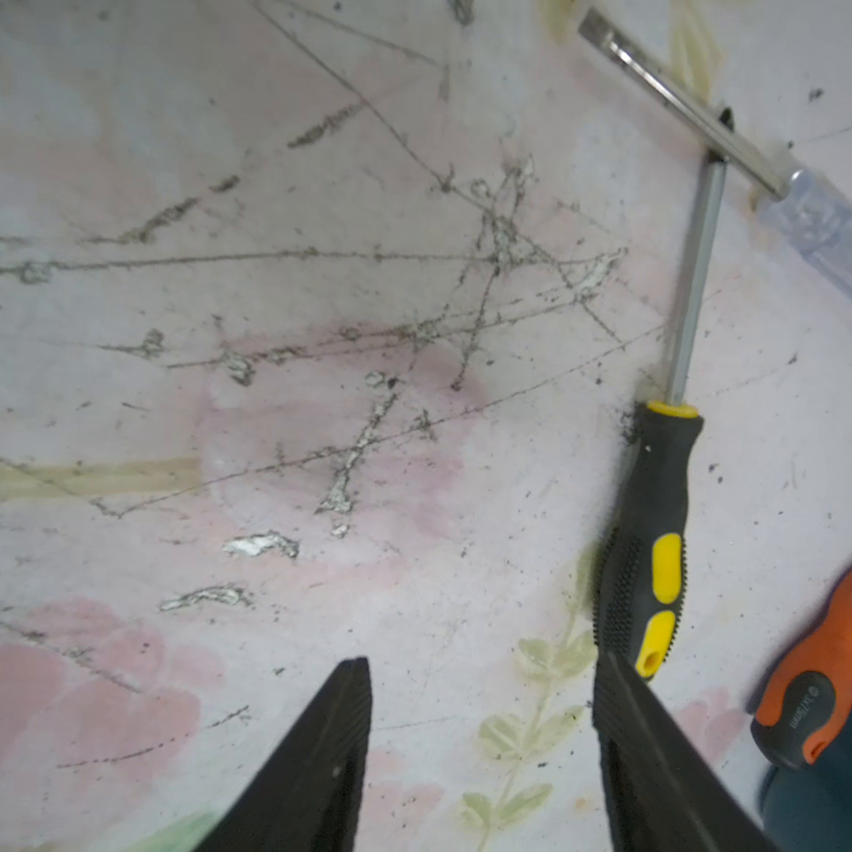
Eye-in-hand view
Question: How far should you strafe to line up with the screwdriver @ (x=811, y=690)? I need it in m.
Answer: Lining my fingers up with the screwdriver @ (x=811, y=690) takes a sideways move of 0.131 metres right.

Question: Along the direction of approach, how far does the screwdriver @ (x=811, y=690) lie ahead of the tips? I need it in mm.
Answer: The approach-axis offset between the TCP and the screwdriver @ (x=811, y=690) is 61 millimetres.

